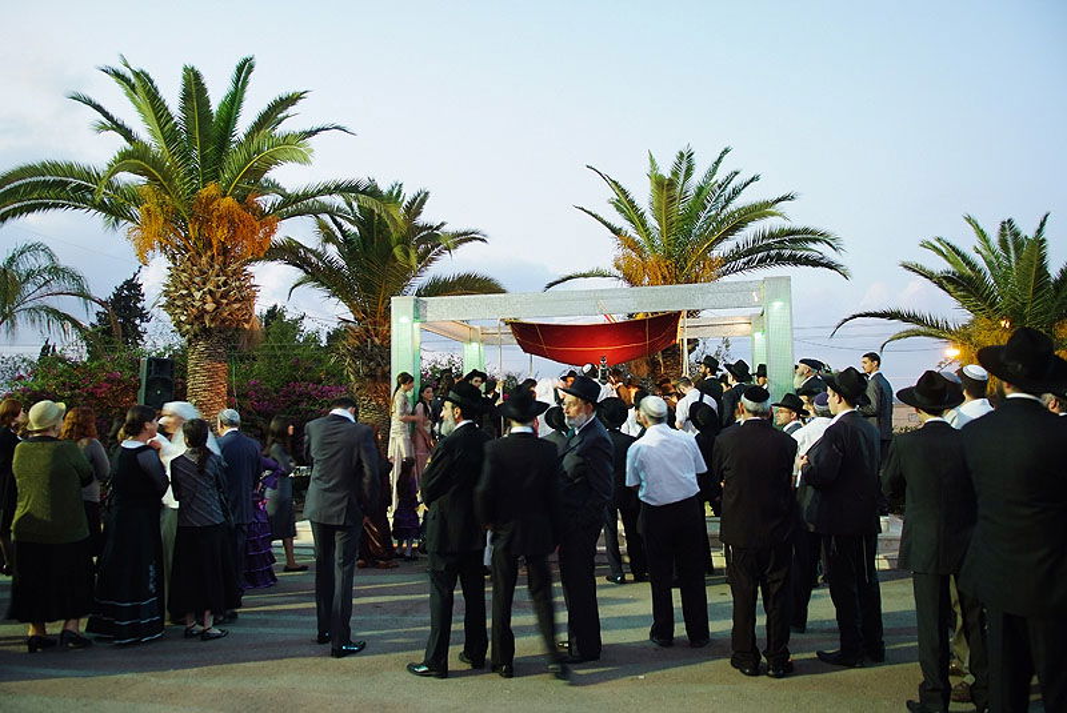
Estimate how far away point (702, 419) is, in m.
7.025
